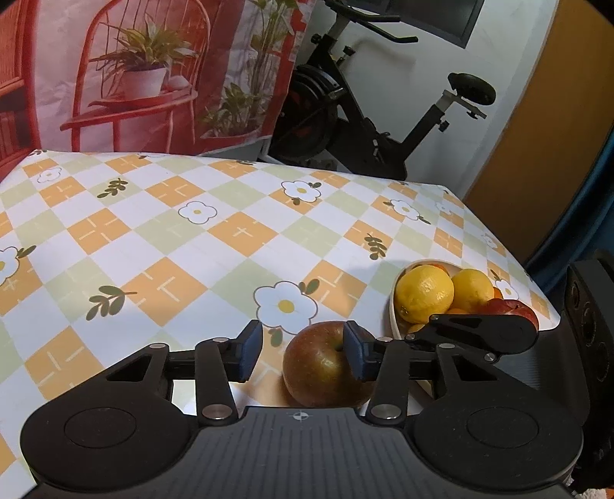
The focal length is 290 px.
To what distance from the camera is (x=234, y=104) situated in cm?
95.1

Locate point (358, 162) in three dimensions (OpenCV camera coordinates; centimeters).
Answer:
(26.5, -45.1, 126.8)

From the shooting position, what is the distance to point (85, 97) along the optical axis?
45.6cm

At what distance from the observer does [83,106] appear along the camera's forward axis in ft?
1.541

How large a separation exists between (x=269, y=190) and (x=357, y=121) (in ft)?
3.210

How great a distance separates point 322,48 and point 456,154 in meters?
0.829

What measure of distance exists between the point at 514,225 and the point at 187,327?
96.1 cm

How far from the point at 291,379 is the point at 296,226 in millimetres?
206

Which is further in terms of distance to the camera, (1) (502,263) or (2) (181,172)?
(1) (502,263)

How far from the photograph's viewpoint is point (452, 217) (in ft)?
1.636

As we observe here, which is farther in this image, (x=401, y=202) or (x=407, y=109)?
(x=407, y=109)

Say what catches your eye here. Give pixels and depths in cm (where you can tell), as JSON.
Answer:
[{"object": "cream bowl", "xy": [393, 311], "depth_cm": 24.0}, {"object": "exercise bike", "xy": [365, 114]}, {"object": "printed backdrop", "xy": [134, 77], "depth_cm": 54.2}, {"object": "red apple", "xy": [510, 307], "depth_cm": 20.3}]

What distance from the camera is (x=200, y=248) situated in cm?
26.7

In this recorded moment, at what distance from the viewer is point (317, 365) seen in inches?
6.06

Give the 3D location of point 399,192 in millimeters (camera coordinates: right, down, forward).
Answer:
(183, -125, 504)

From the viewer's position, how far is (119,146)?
64.3cm

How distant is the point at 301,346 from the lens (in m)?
0.166
